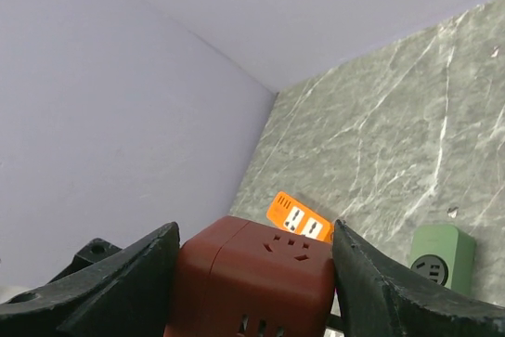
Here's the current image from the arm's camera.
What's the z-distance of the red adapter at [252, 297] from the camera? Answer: 4.8 in
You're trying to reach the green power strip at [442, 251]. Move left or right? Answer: Right
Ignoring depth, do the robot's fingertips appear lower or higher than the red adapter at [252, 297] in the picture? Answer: Higher
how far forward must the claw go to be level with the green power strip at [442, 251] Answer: 3.3 in
